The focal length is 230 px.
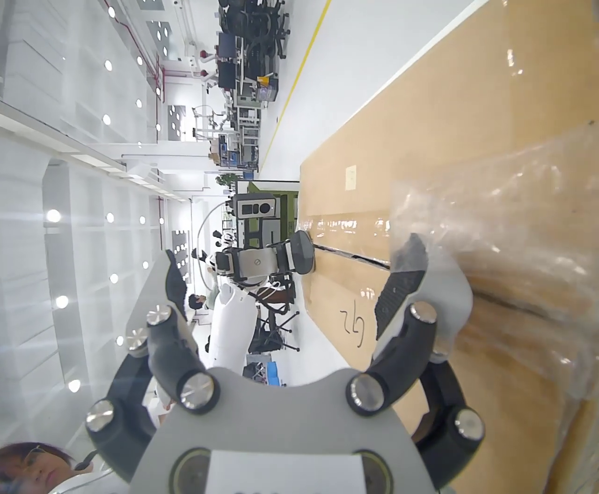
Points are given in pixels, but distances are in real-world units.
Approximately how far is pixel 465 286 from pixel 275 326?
145.84 inches

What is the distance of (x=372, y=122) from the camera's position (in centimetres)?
16.6

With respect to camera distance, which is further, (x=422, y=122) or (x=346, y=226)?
(x=346, y=226)

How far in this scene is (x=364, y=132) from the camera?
17.5 cm

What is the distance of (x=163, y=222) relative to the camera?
7.11 metres

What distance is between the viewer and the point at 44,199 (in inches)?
150.57

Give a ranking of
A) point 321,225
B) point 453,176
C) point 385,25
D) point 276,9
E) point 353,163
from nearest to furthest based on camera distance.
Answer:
point 453,176 → point 353,163 → point 321,225 → point 385,25 → point 276,9

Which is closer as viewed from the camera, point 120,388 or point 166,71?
point 120,388

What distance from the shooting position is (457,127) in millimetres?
98

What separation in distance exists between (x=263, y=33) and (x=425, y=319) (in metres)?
4.55

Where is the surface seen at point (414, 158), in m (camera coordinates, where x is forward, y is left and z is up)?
(0.120, -0.069, 0.045)

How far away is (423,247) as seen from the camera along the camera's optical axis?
8.6 centimetres

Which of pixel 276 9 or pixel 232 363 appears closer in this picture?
pixel 232 363

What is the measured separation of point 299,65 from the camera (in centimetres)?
271.0

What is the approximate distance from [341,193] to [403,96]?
0.323ft

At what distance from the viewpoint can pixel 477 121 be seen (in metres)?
0.09

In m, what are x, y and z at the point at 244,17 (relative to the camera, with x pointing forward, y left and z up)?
(3.125, 0.690, 3.333)

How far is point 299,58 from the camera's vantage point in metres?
2.70

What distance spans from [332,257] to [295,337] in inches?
138.22

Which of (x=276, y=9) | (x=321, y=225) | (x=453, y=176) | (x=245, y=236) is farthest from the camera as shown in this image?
(x=276, y=9)

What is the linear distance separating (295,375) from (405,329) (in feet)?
12.94

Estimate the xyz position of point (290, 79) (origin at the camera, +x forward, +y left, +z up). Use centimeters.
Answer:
(309.9, 0.9, 227.4)

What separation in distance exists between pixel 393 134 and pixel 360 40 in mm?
1930
